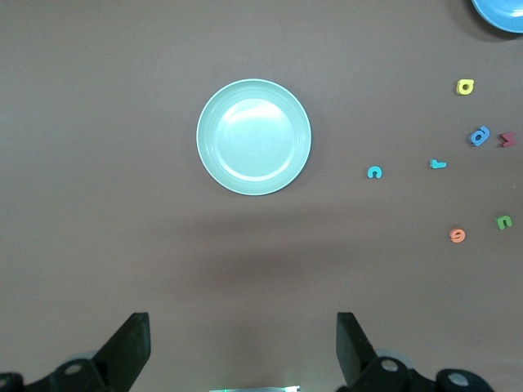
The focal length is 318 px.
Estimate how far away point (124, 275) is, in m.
0.618
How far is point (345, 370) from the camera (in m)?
0.131
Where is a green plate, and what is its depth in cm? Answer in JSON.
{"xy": [253, 137], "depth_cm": 56.2}
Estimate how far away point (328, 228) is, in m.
0.597
